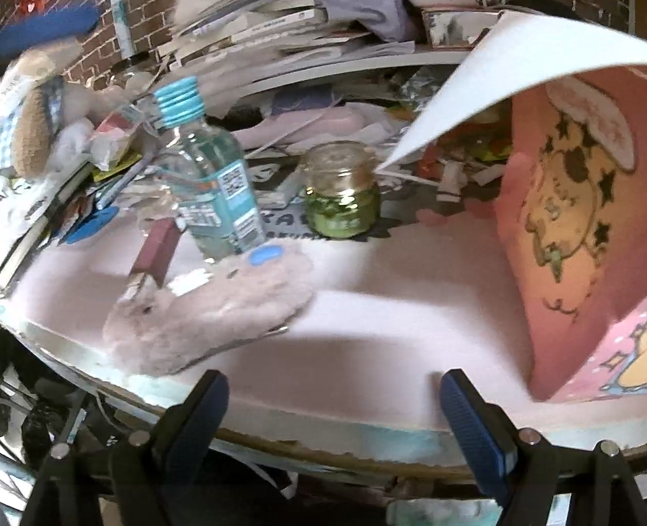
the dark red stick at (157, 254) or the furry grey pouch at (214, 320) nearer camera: The furry grey pouch.
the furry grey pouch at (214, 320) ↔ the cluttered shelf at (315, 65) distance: 28.5 cm.
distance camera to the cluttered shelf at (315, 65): 28.3 cm.
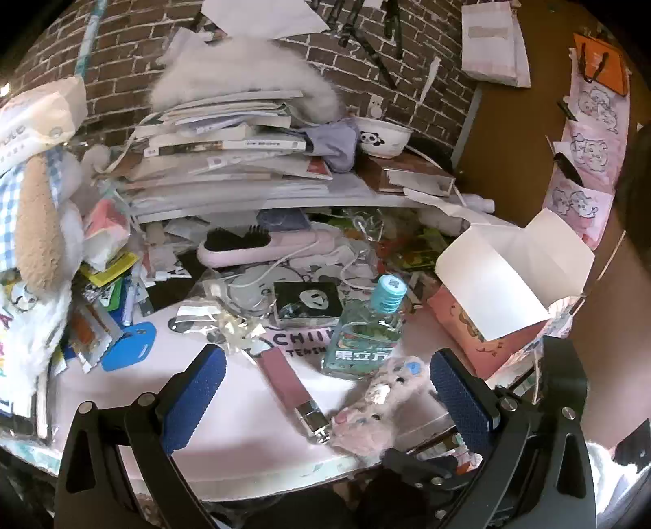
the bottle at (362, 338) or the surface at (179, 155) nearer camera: The bottle at (362, 338).
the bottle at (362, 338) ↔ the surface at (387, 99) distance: 69.4 cm.
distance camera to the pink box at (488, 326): 19.0 cm.
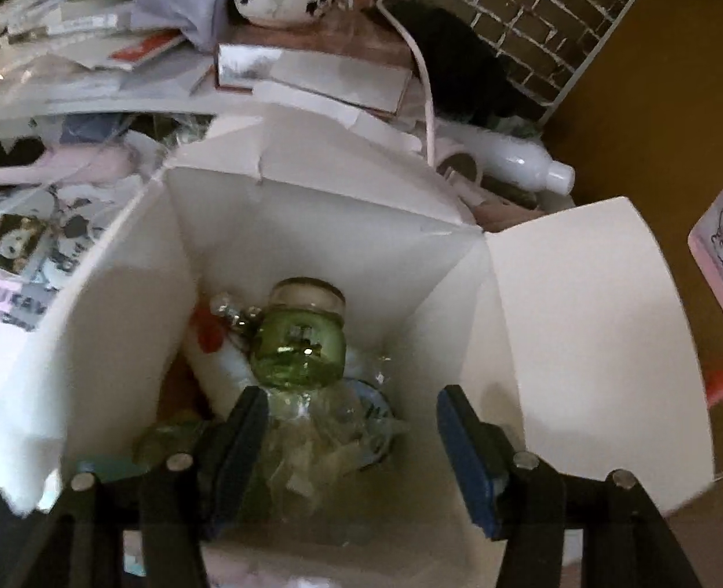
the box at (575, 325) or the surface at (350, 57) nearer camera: The box at (575, 325).
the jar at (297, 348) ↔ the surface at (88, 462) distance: 10.6 cm.
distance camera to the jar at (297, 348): 16.3 cm.
